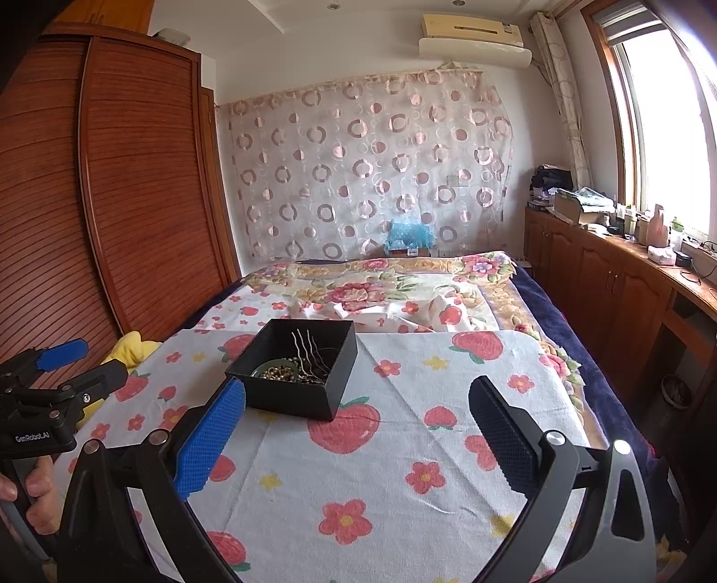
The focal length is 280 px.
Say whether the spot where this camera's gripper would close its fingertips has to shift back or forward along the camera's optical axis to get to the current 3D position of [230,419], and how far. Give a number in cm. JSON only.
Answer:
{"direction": "back", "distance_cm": 3.8}

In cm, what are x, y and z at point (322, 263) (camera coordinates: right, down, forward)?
(-19.3, -22.3, 153.8)

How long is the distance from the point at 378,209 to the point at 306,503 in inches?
80.57

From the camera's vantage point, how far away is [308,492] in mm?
202

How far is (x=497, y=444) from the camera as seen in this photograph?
0.245 feet

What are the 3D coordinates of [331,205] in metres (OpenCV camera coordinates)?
(-0.195, -0.751, 2.033)

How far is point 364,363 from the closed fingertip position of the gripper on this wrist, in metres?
0.24

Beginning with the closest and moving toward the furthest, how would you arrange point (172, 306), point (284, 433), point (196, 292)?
1. point (284, 433)
2. point (172, 306)
3. point (196, 292)

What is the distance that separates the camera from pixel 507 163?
65.46 inches

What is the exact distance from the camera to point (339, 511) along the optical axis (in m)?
0.18

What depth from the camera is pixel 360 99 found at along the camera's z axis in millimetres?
1634

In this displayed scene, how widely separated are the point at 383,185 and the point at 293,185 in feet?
2.29

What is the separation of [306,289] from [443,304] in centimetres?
70.8

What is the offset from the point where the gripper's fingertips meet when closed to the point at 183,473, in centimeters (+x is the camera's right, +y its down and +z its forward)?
(-5.0, 1.2, -7.4)

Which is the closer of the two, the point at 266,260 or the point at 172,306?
the point at 172,306

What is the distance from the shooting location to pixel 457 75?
142.0cm

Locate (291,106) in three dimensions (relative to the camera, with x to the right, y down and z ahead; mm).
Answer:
(-511, -1518, 1694)

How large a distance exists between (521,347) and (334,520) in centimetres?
32.5

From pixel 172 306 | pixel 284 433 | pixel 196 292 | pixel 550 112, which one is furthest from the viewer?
pixel 550 112

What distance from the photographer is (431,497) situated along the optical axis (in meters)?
0.18

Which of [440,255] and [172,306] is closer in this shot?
[172,306]

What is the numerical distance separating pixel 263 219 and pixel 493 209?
184.7 centimetres

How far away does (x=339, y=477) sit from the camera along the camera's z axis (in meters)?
0.21

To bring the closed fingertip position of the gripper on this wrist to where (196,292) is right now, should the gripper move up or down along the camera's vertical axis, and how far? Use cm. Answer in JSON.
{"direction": "up", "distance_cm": 8.6}

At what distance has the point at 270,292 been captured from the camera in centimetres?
125.0

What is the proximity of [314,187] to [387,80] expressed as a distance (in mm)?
1031

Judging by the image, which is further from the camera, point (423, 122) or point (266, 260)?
point (266, 260)
